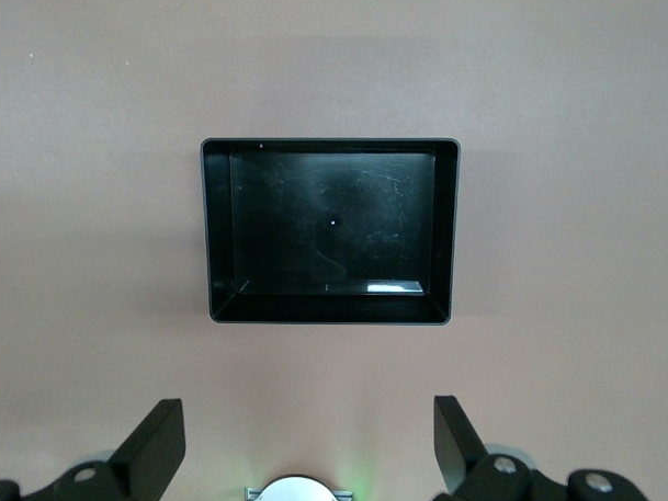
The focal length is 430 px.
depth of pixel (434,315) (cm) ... 57.8
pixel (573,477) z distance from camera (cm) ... 9.6
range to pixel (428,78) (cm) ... 59.7
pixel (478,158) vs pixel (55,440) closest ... pixel (478,158)
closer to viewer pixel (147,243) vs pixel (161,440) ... pixel (161,440)
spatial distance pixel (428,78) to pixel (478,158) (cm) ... 13.6
